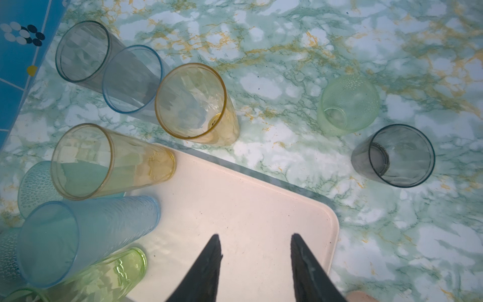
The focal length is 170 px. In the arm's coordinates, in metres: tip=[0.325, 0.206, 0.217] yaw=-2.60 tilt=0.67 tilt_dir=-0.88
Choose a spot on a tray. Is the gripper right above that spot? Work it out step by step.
Tray: at (212, 199)
Spot straight below the gripper: (264, 203)
Error right in the image: about -0.096 m
Error up in the image: about 0.003 m
Image right, in the arm's axes = (cos(yaw), sin(yaw)) = (cos(-2.60), sin(-2.60)) = (-0.857, -0.516)
Image up, in the arm's axes = (-sin(yaw), cos(yaw)) = (0.516, -0.857)
Move = error right * image right + error up * image up = -0.096 * (-0.857, -0.516) + 0.003 * (0.516, -0.857) = (0.084, 0.047) m
Goal = tip + move = (0.325, 0.206) + (0.084, 0.047) = (0.409, 0.253) m
Distance to move = sqrt(0.084^2 + 0.047^2) = 0.096 m
Lined up (within 0.02 m)? 0.096 >= 0.02, so no
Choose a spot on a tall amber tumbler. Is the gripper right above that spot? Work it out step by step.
Tall amber tumbler: at (118, 162)
Spot straight below the gripper: (264, 203)
Error right in the image: about -0.165 m
Error up in the image: about 0.051 m
Image right, in the arm's axes = (cos(yaw), sin(yaw)) = (cos(-2.60), sin(-2.60)) = (-0.857, -0.516)
Image up, in the arm's axes = (-sin(yaw), cos(yaw)) = (0.516, -0.857)
Move = error right * image right + error up * image up = -0.165 * (-0.857, -0.516) + 0.051 * (0.516, -0.857) = (0.168, 0.041) m
Goal = tip + move = (0.325, 0.206) + (0.168, 0.041) = (0.493, 0.247) m
Distance to move = sqrt(0.168^2 + 0.041^2) = 0.173 m
Lined up (within 0.02 m)? 0.173 >= 0.02, so no
